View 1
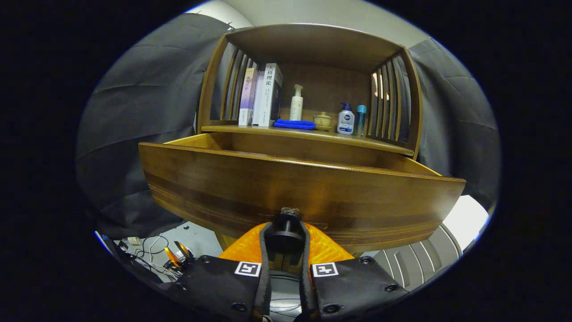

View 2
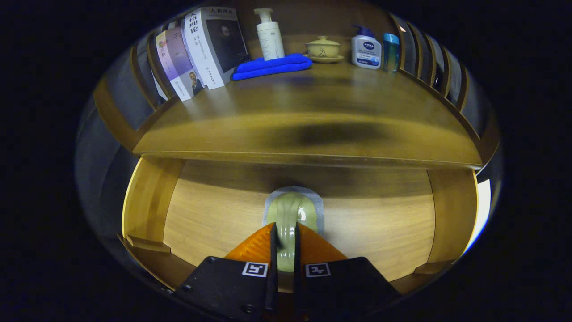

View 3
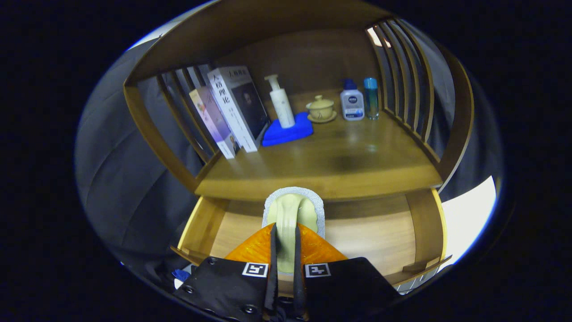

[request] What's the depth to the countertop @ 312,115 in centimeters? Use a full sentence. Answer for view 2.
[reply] Looking through the camera, the countertop @ 312,115 is about 11.8 cm away.
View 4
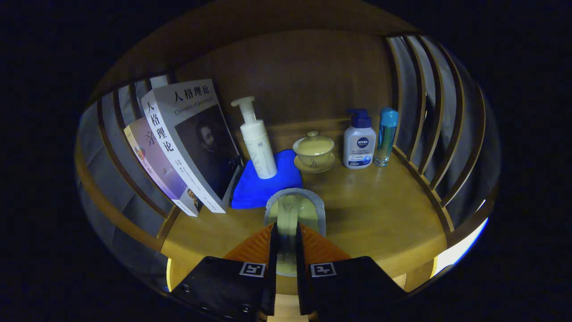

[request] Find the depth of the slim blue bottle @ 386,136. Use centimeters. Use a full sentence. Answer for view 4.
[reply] Looking through the camera, the slim blue bottle @ 386,136 is about 22.8 cm away.
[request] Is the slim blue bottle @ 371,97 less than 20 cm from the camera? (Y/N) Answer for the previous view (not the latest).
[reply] N.
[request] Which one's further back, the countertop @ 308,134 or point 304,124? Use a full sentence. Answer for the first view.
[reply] Of the countertop @ 308,134 and point 304,124, the one farther from the camera is point 304,124.
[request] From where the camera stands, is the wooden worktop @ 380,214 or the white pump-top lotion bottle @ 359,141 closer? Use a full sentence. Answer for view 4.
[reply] Checking the wooden worktop @ 380,214 against the white pump-top lotion bottle @ 359,141, the one with less depth is the wooden worktop.
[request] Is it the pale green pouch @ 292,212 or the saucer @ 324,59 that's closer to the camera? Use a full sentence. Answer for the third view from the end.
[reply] Between the pale green pouch @ 292,212 and the saucer @ 324,59, the one closer to the camera is the pale green pouch.
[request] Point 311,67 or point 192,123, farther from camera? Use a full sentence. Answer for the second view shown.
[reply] Of point 311,67 and point 192,123, the one with the larger depth is point 311,67.
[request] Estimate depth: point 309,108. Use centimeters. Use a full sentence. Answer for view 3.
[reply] The distance from the camera to point 309,108 is 37.6 cm.
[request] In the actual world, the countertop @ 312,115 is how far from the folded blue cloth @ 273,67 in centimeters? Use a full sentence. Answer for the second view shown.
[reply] The actual distance between the countertop @ 312,115 and the folded blue cloth @ 273,67 is close to 16.0 cm.
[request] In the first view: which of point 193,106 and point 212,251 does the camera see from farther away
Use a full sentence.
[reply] Comparing point 212,251 and point 193,106, the more distant object is point 193,106.
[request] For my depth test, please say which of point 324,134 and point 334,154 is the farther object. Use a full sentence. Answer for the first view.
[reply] Comparing point 324,134 with point 334,154, the object at greater depth is point 334,154.
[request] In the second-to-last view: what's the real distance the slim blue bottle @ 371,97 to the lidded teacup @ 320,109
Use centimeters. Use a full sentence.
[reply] A string stretched from the slim blue bottle @ 371,97 to the lidded teacup @ 320,109 would measure 14.7 cm.
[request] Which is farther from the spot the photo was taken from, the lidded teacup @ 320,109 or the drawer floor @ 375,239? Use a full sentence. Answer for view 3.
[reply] Of the lidded teacup @ 320,109 and the drawer floor @ 375,239, the one sitting further away is the lidded teacup.
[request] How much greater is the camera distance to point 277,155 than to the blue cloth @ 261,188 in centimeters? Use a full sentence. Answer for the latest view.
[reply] The distance from the camera to point 277,155 exceeds that to the blue cloth @ 261,188 by 8.7 cm.
